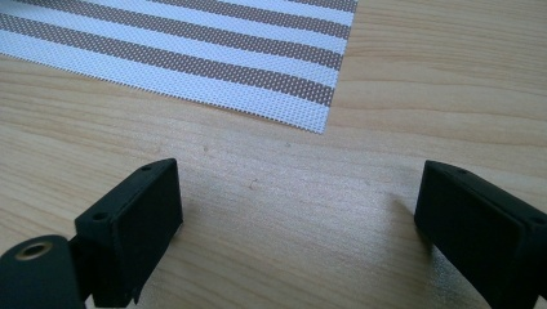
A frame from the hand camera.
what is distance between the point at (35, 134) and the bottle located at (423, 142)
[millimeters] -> The camera can't see the bottle from here.
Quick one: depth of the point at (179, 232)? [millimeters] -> 98 mm
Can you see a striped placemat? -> yes
